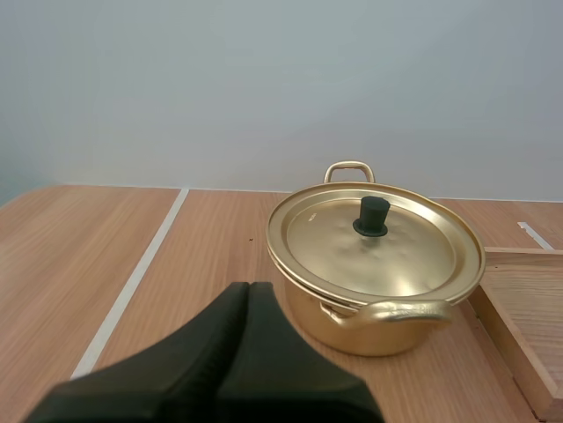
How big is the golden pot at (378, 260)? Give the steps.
Real span ≈ 15.5 cm
Opposite edges: (272, 214), (450, 310)
Span in pixels = sqrt((450 - 272)^2 + (310 - 214)^2) = 202 px
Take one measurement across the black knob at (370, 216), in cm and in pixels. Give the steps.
Real span ≈ 3.1 cm
Opposite edges: (369, 236), (373, 197)
Span in pixels = sqrt((373 - 369)^2 + (236 - 197)^2) = 39 px
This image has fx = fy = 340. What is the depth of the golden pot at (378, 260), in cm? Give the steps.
Distance from the camera = focal length * real span / span in pixels = 340 * 15.5 / 202 = 26.1 cm
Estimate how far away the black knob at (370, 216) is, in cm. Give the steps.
Distance from the camera = focal length * real span / span in pixels = 340 * 3.1 / 39 = 27.0 cm
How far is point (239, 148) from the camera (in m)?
0.455
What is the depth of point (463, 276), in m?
0.236
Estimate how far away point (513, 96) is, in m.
0.407
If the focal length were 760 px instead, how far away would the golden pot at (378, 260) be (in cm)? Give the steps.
Distance from the camera = focal length * real span / span in pixels = 760 * 15.5 / 202 = 58.3 cm
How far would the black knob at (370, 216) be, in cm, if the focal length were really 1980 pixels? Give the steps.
Distance from the camera = focal length * real span / span in pixels = 1980 * 3.1 / 39 = 157.4 cm
